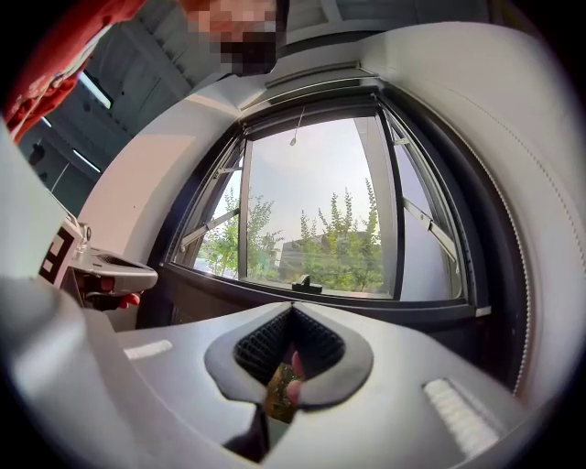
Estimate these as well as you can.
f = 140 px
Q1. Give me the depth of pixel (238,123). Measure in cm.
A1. About 59.1 centimetres.

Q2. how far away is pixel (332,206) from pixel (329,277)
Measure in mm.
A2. About 277 millimetres.

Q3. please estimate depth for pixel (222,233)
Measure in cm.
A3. About 57.6 centimetres.

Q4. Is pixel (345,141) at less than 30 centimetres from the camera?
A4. No.

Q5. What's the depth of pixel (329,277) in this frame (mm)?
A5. About 524 millimetres.

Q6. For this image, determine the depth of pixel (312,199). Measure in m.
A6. About 0.549 metres.

